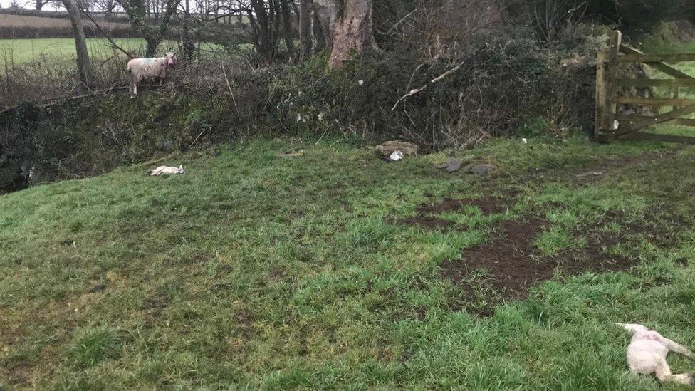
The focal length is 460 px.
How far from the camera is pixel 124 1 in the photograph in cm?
1650

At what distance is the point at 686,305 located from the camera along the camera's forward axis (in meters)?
3.58

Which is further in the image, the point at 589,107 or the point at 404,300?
the point at 589,107

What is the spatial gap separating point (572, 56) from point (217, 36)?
11.4 meters

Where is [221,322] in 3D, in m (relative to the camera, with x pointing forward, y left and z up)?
(3.75, 1.02, -1.03)

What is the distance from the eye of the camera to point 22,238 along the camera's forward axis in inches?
232

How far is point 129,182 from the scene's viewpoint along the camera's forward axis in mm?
8578

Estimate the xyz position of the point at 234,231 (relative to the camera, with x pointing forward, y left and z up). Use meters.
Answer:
(5.74, 1.39, -0.44)

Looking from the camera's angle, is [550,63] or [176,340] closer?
[176,340]

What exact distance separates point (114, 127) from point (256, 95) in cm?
432

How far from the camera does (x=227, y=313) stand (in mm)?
3871

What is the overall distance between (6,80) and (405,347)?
53.4ft

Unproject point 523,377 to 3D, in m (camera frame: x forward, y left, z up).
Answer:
(2.94, -1.11, -1.15)

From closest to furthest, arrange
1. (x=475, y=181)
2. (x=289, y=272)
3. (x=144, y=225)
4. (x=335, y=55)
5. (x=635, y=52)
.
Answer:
(x=289, y=272), (x=144, y=225), (x=475, y=181), (x=635, y=52), (x=335, y=55)

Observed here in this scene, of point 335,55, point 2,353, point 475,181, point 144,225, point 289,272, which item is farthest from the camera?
point 335,55

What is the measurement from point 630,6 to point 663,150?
25.5ft

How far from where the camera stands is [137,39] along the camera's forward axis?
17.9 m

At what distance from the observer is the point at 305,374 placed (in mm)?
3098

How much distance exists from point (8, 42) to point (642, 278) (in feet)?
86.5

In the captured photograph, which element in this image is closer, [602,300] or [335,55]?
[602,300]

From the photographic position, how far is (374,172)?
820cm

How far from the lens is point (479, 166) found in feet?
26.0

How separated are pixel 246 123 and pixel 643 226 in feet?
29.0
